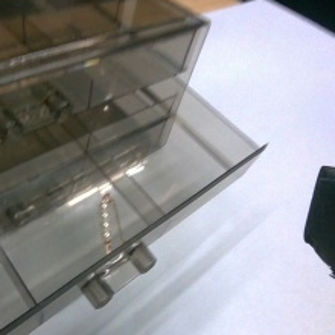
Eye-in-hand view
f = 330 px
Operator: Does the camera see the surface at (157,92) from a shorter distance than the surface at (221,78)? (yes/no)
Robot: Yes
Operator: Depth of the surface at (306,102) from the viewer? Use a full sentence.
Robot: The depth at the surface at (306,102) is 37.1 centimetres.
Operator: Next, the distance between the surface at (204,136) and the surface at (157,92). Use a full sentence.
Robot: The actual distance between the surface at (204,136) and the surface at (157,92) is close to 4.3 centimetres.
Operator: What's the camera's distance to the surface at (104,26)? Use a full sentence.
Robot: Measured from the camera, the surface at (104,26) is 23.3 centimetres away.
Operator: If I'm looking through this camera, how far away is the surface at (204,136)? Use a full sentence.
Robot: Seen from the camera, the surface at (204,136) lies at a depth of 22.1 centimetres.
Operator: Depth to the surface at (175,98), please. Use a full sentence.
Robot: Along the camera's viewing axis, the surface at (175,98) is 22.2 centimetres out.
Operator: I'd like the distance from the camera to the surface at (171,294). Use a full sentence.
Robot: In camera coordinates, the surface at (171,294) has a depth of 19.4 centimetres.
